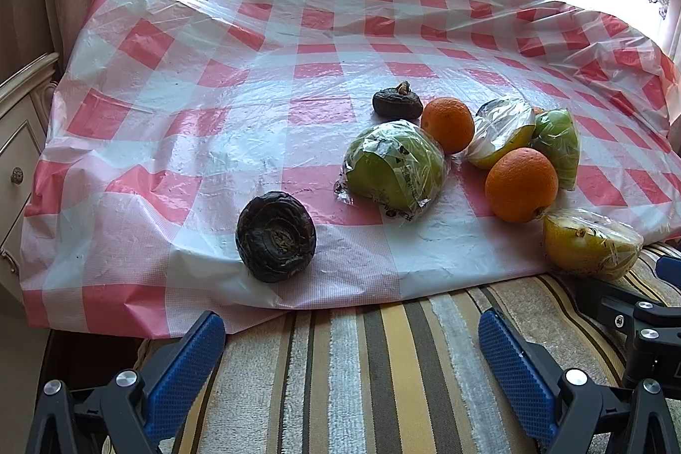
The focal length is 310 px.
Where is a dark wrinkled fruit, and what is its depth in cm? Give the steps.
Position in the image: (274, 236)
Endpoints: (259, 196), (291, 276)
Apparent size = sqrt((291 - 259)^2 + (276 - 196)^2) = 86 px
True size ≈ 3.8 cm
Distance = focal length * true size / apparent size = 310 * 3.8 / 86 = 13.7 cm
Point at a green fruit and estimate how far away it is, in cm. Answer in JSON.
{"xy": [394, 165], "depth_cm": 15.3}
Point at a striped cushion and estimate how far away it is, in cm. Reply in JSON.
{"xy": [371, 424], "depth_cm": 8.5}
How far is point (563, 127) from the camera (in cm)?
15.9
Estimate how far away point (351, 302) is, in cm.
13.2
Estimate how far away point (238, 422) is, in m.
0.090
